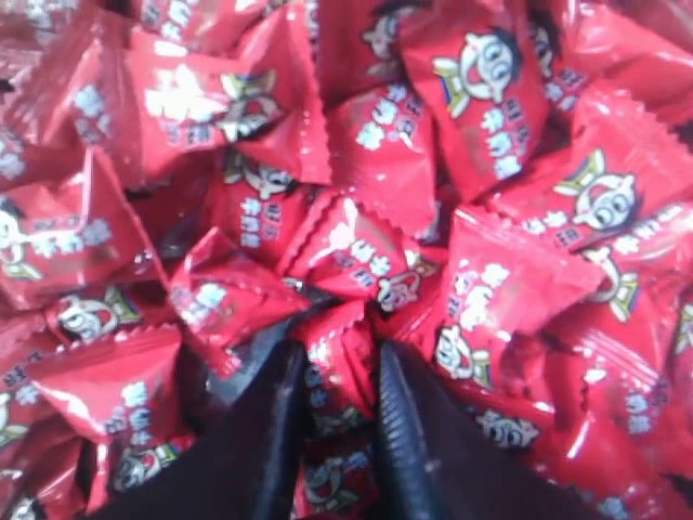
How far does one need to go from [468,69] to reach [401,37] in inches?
0.54

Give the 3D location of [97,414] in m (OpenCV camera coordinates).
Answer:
(-0.050, 0.036, 0.110)

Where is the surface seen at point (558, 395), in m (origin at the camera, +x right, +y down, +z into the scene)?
(0.044, 0.032, 0.110)

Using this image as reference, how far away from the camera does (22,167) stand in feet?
0.345

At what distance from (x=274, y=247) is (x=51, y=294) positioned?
1.81 inches

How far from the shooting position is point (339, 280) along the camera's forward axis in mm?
108

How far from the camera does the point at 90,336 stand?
4.48 inches

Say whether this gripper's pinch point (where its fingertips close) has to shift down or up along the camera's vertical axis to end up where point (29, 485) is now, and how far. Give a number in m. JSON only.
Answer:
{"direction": "down", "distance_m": 0.024}

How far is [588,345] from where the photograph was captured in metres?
0.110

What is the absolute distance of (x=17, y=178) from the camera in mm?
104

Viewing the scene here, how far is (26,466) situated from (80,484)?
0.044 feet

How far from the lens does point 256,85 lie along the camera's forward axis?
0.296 feet

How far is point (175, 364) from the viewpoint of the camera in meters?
0.119

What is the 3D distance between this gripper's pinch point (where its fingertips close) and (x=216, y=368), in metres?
0.029

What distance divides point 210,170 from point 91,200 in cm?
2.2

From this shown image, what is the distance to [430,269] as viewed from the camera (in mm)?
107

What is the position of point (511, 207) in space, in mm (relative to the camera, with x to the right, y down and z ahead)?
(34, -6, 108)

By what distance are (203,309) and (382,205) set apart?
40 millimetres

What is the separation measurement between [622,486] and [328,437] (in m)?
0.066

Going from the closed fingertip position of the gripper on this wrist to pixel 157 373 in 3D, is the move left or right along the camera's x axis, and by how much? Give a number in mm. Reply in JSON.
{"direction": "left", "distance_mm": 39}

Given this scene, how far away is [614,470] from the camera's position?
10.6cm

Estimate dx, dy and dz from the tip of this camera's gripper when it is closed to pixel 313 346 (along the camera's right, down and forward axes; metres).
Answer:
(-0.006, -0.011, -0.017)
